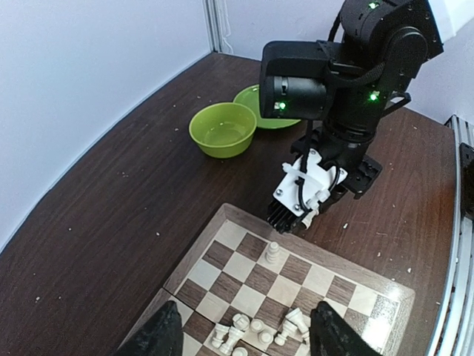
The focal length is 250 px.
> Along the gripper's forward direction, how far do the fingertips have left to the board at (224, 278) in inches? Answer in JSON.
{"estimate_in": 5.8}
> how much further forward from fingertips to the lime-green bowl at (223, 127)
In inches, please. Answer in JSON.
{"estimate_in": 15.2}
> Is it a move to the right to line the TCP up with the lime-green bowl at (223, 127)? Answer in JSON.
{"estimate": false}
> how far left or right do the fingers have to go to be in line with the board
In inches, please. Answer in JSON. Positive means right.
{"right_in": -1.0}
